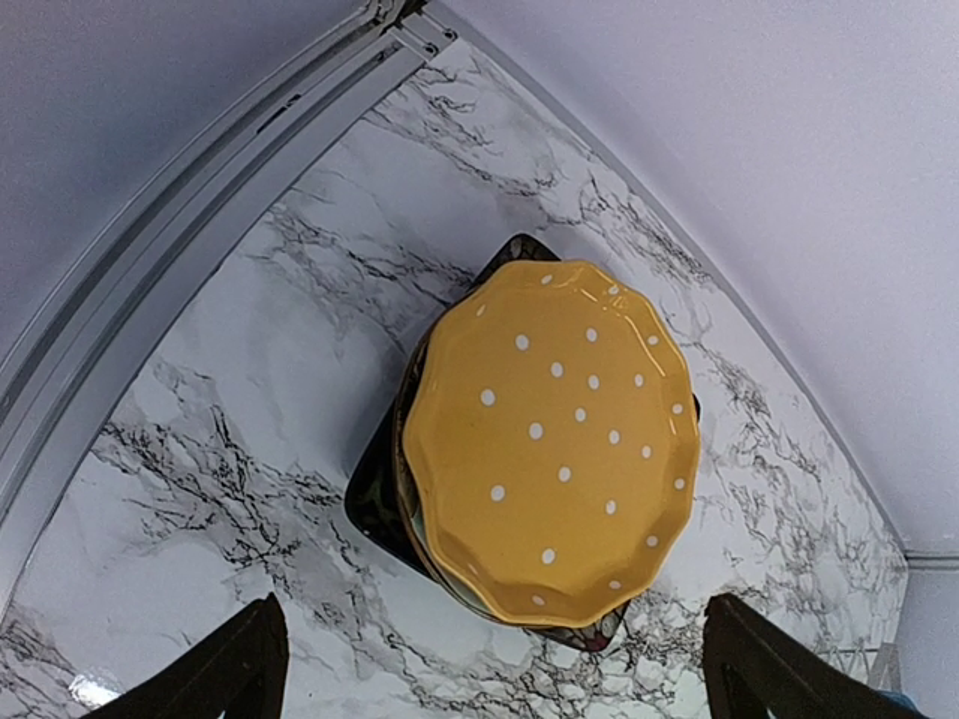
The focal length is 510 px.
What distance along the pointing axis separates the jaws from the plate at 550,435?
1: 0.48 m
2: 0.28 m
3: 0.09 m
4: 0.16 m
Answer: 4
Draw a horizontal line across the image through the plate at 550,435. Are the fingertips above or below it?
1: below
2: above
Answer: 1
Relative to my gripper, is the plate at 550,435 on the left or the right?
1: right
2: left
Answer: 1
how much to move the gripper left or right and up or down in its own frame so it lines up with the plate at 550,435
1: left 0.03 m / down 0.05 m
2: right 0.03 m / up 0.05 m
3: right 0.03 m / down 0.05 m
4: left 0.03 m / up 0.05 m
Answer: 3
